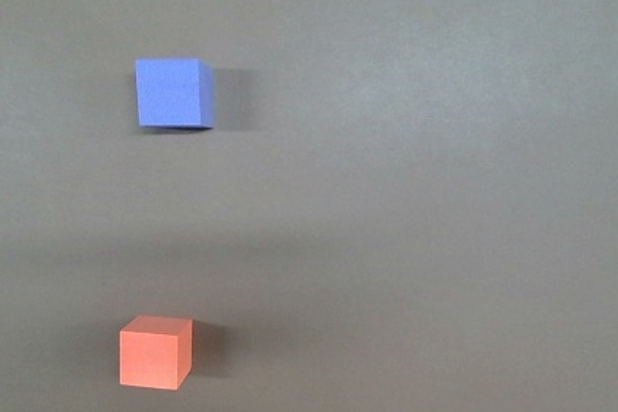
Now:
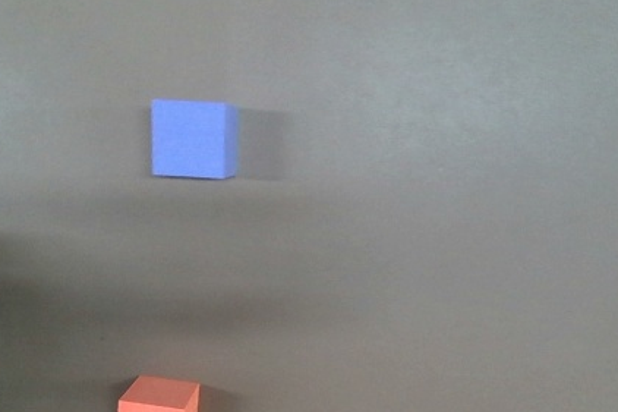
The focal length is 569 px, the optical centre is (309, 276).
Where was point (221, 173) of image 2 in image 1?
[199, 121]
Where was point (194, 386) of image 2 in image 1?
[187, 322]
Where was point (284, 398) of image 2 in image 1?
[269, 328]
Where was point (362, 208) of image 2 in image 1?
[326, 151]
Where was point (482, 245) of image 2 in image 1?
[435, 178]
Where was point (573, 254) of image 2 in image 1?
[516, 181]
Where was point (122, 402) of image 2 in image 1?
[123, 334]
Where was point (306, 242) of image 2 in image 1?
[279, 184]
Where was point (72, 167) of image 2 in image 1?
[70, 130]
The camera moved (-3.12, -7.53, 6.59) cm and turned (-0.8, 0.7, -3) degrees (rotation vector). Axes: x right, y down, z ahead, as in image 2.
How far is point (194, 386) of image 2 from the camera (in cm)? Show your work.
Same point in image 1: (187, 322)
Lens distortion: small
Without the rotation = (187, 322) rotated by (0.8, -0.7, 3) degrees = (178, 307)
Shift in y = 307 - 386 = -79 px
Pixels from centre = 307 - 276 = 31 px
Depth = (focal length · move down - pixels from centre · move ahead) / shift = (569 · (-7.53) - 31 · 6.59) / (-79) = (-4284.57 - 204.29) / (-79) = -4488.86 / (-79) = 56.8 cm
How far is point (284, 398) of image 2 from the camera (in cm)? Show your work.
Same point in image 1: (269, 328)
Lens distortion: small
Without the rotation = (269, 328) rotated by (0.8, -0.7, 3) degrees = (260, 318)
Shift in y = 318 - 398 = -80 px
Pixels from centre = 318 - 276 = 42 px
Depth = (focal length · move down - pixels from centre · move ahead) / shift = (569 · (-7.53) - 42 · 6.59) / (-80) = (-4284.57 - 276.78) / (-80) = -4561.35 / (-80) = 57.0 cm
